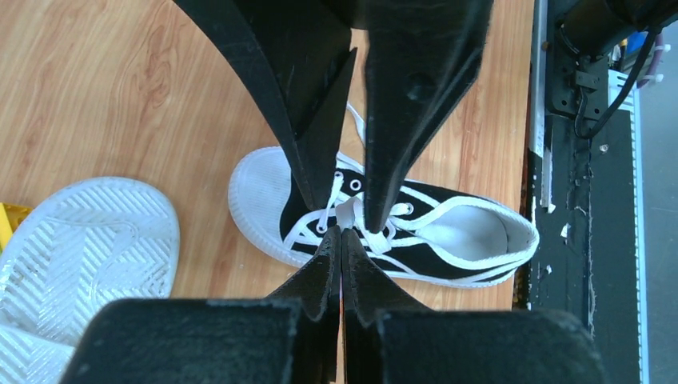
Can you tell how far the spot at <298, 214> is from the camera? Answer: 26.8 centimeters.
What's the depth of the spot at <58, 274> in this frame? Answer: 21.1 centimeters.
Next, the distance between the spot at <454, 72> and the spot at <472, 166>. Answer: 28.3 centimeters.
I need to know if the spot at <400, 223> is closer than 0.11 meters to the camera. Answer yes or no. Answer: No.
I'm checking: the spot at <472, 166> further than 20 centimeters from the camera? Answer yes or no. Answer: Yes.
